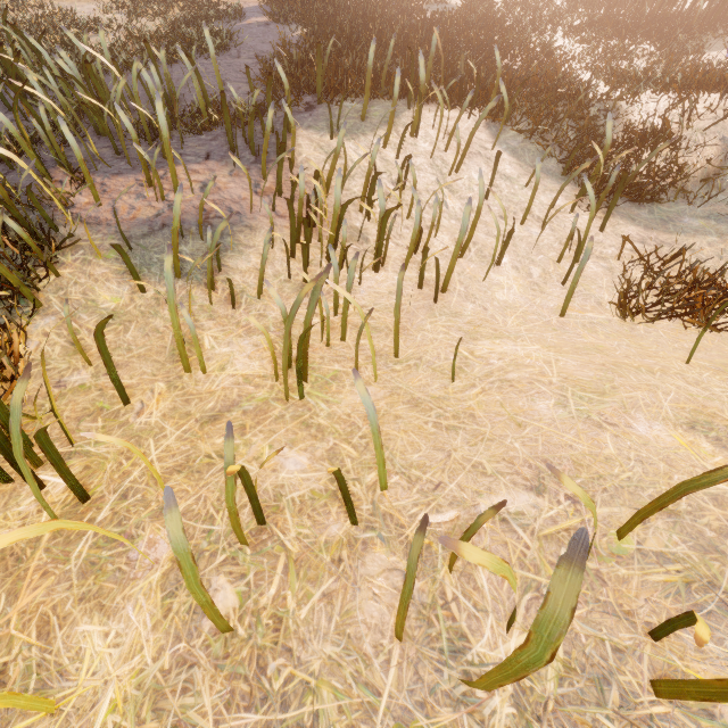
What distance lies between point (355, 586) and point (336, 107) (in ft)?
23.9

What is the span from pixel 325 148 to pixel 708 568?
6387mm

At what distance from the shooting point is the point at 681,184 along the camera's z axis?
569cm

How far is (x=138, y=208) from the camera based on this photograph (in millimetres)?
4359

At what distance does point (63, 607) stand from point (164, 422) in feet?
4.01

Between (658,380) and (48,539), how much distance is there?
161 inches

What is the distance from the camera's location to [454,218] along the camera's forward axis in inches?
217

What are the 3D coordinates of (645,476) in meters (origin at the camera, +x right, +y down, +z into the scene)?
(1.58, 0.63, 2.04)

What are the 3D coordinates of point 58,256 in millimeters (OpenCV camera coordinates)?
(-3224, -1135, 3842)

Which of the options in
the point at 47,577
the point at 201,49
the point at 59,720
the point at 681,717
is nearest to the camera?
the point at 681,717

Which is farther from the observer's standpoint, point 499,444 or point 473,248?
point 473,248

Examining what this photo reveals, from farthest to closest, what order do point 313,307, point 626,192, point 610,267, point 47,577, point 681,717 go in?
point 626,192 → point 610,267 → point 313,307 → point 47,577 → point 681,717

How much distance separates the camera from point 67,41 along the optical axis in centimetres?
840

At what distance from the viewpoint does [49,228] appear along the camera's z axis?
3.73 m

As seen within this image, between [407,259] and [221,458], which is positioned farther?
[407,259]

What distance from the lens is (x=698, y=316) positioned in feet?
13.2

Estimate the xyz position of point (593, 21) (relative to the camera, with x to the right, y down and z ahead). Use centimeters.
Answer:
(668, -999, 1060)

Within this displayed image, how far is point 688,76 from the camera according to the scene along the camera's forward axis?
6.57 metres

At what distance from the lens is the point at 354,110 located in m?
6.39

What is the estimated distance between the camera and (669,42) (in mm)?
9891

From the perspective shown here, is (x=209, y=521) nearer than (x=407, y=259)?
Yes

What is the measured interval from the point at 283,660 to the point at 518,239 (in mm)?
5547

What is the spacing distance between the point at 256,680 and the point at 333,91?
8.21 m
